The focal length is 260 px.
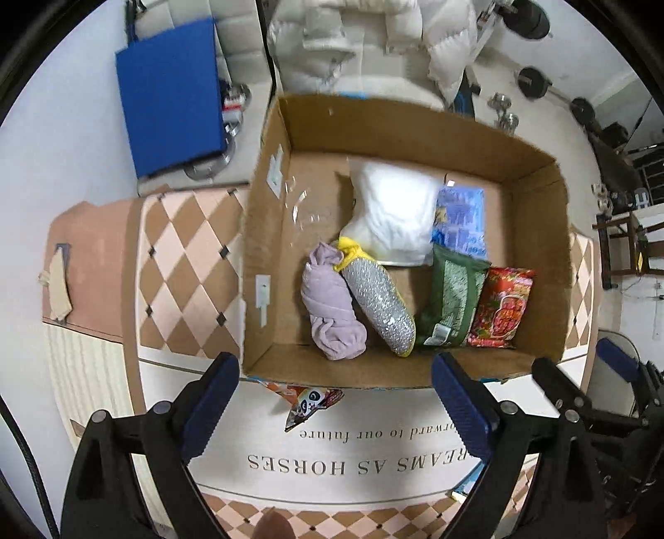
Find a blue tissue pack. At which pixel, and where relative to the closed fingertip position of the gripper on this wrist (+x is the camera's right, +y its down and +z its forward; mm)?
(459, 222), offset (144, -103, 131)

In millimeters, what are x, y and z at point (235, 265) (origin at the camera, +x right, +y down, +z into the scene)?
(-119, -21, 297)

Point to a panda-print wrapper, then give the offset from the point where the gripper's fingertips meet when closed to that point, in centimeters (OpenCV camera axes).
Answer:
(311, 404), offset (-2.1, 8.7, 10.1)

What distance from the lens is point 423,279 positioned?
0.293m

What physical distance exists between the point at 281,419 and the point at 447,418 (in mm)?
233

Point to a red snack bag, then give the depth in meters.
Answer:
(500, 309), 0.248 meters

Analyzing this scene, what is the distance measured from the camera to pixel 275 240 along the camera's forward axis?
265 millimetres

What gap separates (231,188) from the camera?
298mm

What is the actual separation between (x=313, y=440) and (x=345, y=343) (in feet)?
0.540

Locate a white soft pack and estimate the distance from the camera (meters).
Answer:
(394, 216), 0.237 meters

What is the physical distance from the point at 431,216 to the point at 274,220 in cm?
16.5

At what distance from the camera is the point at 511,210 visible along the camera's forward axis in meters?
0.290

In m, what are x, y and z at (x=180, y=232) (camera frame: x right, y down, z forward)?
(-0.206, -0.067, 0.295)

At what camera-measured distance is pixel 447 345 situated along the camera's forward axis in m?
0.258

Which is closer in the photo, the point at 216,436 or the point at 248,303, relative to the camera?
the point at 248,303

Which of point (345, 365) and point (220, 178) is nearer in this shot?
point (345, 365)

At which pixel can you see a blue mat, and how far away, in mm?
[170, 95], 429 mm

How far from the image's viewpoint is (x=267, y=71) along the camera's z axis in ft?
1.846

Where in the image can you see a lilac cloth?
(332, 307)

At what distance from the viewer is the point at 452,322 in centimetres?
24.3

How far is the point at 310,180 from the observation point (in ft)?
0.957

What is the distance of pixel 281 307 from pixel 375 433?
211 millimetres

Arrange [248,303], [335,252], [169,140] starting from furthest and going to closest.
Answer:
[169,140]
[335,252]
[248,303]
